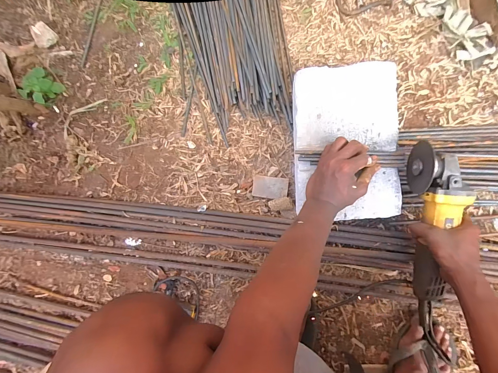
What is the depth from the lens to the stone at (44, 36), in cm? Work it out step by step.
Opposite edges: (37, 22), (50, 46)
True size across the view: about 7.6 cm
Size in the image = sqrt((50 - 37)^2 + (46 - 22)^2) = 27 px
Focal length: about 260 px
Depth = focal length * true size / size in the image = 260 * 7.6 / 27 = 73.2 cm
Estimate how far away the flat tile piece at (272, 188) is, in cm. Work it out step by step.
Opposite edges: (252, 185), (288, 189)
True size across the view: about 8.5 cm
Size in the image = sqrt((288 - 252)^2 + (189 - 185)^2) = 36 px
Depth = focal length * true size / size in the image = 260 * 8.5 / 36 = 61.4 cm
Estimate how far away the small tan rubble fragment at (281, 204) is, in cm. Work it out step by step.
Opposite edges: (268, 205), (293, 202)
True size across the view: about 5.7 cm
Size in the image = sqrt((293 - 268)^2 + (205 - 202)^2) = 25 px
Depth = focal length * true size / size in the image = 260 * 5.7 / 25 = 59.3 cm
